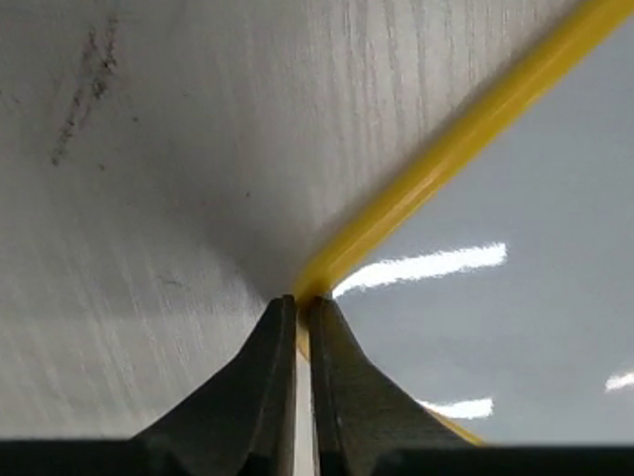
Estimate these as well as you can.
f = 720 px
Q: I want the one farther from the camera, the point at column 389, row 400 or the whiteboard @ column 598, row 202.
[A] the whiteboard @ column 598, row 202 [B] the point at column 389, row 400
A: A
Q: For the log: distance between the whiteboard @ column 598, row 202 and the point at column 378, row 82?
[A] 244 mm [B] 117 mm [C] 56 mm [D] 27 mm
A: C
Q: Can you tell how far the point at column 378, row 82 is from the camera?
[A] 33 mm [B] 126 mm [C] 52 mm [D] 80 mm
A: B
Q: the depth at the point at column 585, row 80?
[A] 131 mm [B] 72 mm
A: A
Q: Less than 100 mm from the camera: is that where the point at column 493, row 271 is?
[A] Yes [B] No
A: B
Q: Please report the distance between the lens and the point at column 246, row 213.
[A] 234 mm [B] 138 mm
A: B
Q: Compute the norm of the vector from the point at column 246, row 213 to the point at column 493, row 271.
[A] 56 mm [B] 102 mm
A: A
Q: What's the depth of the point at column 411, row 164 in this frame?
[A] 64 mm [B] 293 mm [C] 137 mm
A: C
